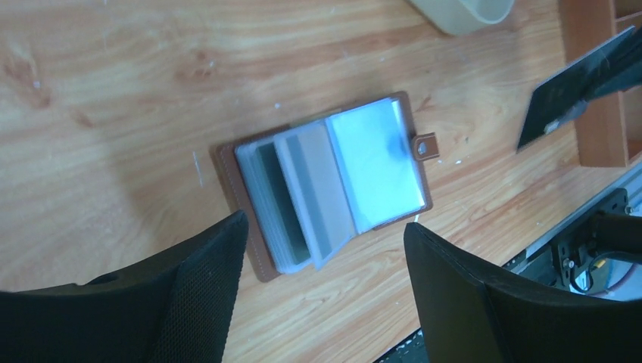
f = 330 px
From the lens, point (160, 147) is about 0.202 meters away.
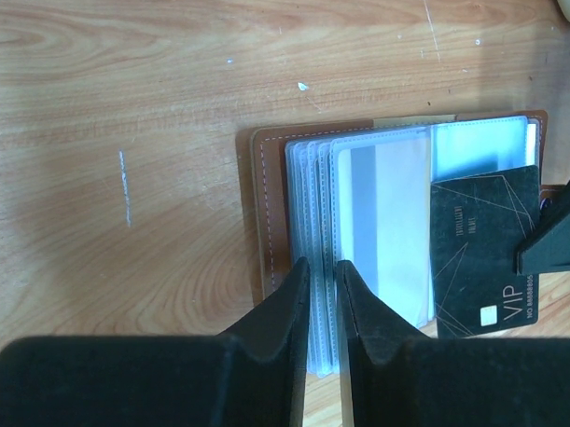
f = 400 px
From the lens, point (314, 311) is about 0.151 meters away.
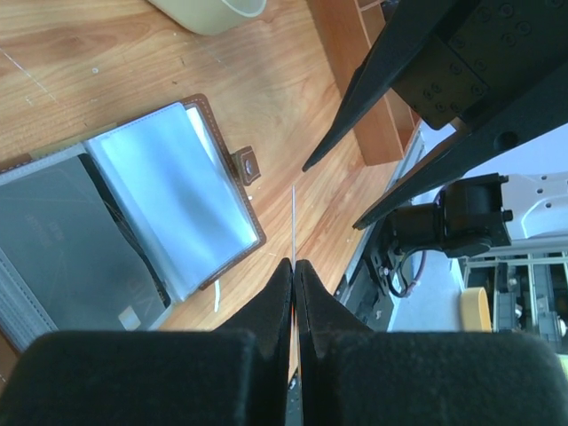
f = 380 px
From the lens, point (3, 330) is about 0.146 meters away.
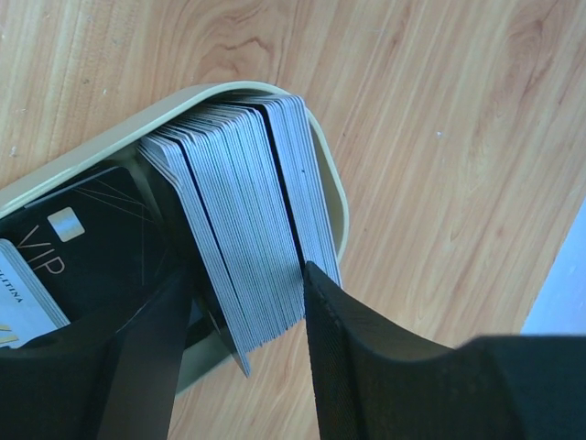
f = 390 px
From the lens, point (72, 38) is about 0.140 meters away.
